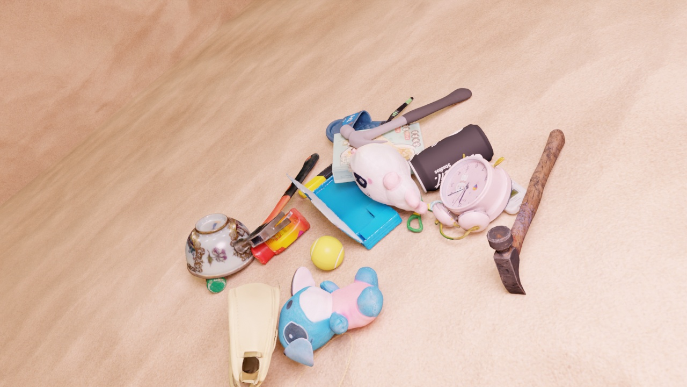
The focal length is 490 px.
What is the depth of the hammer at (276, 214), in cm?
112.1
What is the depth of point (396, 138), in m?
1.034
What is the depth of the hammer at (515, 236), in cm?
78.3
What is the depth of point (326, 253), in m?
0.905
